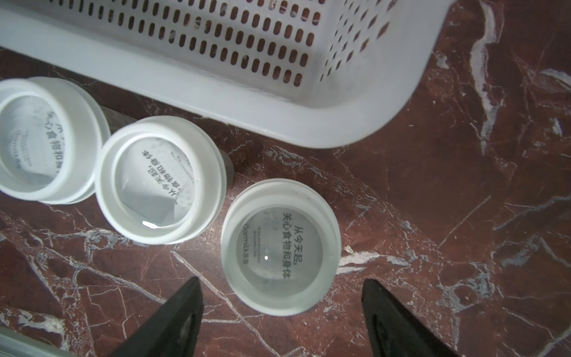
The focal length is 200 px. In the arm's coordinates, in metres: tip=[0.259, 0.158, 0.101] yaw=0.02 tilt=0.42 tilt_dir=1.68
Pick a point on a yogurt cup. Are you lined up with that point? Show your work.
Yogurt cup: at (280, 228)
Where the gripper would land: (283, 262)
Gap right in the image ≈ -0.002 m
Gap up in the image ≈ 0.020 m
Image right, in the arm's axes = (cos(yaw), sin(yaw)) = (cos(0.02), sin(0.02)) = (1.000, 0.020)
Image up, in the arm's axes = (-sin(yaw), cos(yaw)) = (-0.020, 1.000)
Move = gap right × image right + gap up × image up = -0.002 × (1.000, 0.020) + 0.020 × (-0.020, 1.000) = (-0.002, 0.020) m
New position = tip + move = (0.259, 0.158) + (-0.002, 0.020) = (0.257, 0.178) m
Distance to move = √((-0.002)² + 0.020²) = 0.02010 m
Lined up (within 0.02 m)? 0.02010 ≥ 0.02, so no
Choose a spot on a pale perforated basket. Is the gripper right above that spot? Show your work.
Pale perforated basket: at (306, 72)
Where the gripper would land: (283, 262)
Gap right in the image ≈ 0.017 m
Gap up in the image ≈ 0.128 m
Image right, in the arm's axes = (cos(yaw), sin(yaw)) = (cos(0.02), sin(0.02)) = (1.000, 0.020)
Image up, in the arm's axes = (-sin(yaw), cos(yaw)) = (-0.020, 1.000)
Move = gap right × image right + gap up × image up = 0.017 × (1.000, 0.020) + 0.128 × (-0.020, 1.000) = (0.014, 0.128) m
New position = tip + move = (0.259, 0.158) + (0.014, 0.128) = (0.273, 0.286) m
Distance to move = √(0.014² + 0.128²) = 0.129 m
Lined up (within 0.02 m)? 0.129 ≥ 0.02, so no
